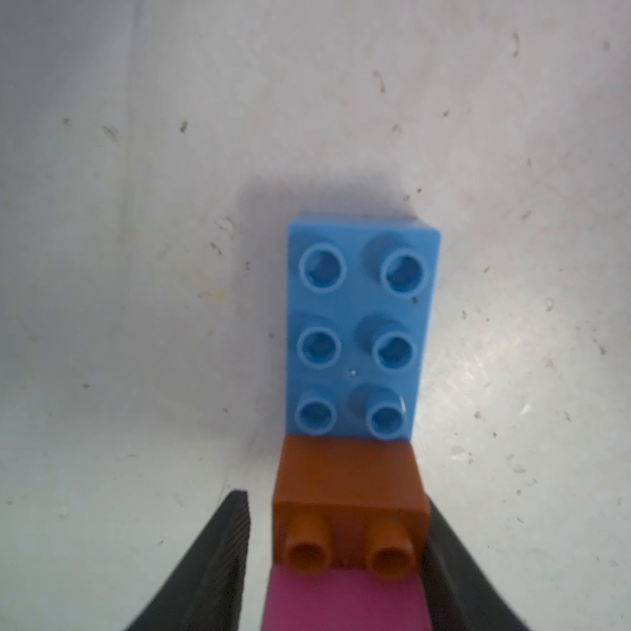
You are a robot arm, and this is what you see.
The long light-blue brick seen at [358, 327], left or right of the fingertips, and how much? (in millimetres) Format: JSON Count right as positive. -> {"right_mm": 6}
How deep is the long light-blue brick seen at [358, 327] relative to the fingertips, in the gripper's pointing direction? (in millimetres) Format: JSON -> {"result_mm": 6}
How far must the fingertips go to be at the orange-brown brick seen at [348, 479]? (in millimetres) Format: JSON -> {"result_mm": 25}
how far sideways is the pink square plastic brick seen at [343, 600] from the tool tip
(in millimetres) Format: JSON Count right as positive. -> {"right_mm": 2}
